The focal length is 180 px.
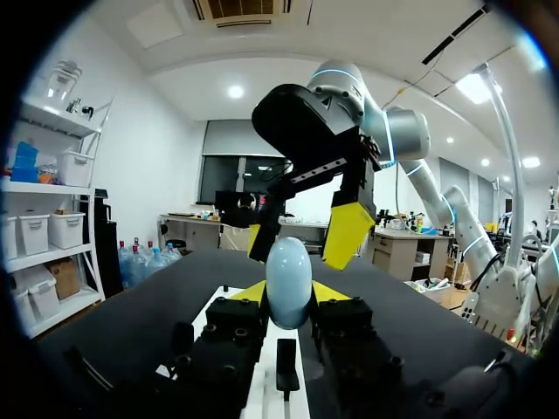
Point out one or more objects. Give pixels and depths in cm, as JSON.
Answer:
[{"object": "pale blue case", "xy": [288, 278], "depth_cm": 9.1}]

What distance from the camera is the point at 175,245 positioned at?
6.320 ft

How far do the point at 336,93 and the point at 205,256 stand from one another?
62.3 centimetres

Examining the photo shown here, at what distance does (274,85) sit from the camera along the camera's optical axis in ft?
6.170

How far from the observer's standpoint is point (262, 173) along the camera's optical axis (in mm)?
2936

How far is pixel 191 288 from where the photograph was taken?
33.8 cm

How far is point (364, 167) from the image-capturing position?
121 millimetres

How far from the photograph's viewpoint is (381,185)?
106.14 inches

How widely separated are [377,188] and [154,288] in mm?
3017

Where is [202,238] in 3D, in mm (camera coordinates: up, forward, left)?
(-400, 2627, 1338)

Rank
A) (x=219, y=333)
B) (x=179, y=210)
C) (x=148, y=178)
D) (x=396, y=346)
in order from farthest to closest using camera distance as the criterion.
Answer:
(x=179, y=210) → (x=148, y=178) → (x=396, y=346) → (x=219, y=333)

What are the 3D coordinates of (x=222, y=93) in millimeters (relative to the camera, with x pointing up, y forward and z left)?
(1629, 2011, 899)

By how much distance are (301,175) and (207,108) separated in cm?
300.4

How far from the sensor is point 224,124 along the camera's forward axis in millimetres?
2871

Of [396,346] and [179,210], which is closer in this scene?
[396,346]

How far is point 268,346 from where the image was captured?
0.630 feet

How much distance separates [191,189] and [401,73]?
136.61 inches

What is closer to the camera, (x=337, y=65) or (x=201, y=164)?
(x=337, y=65)
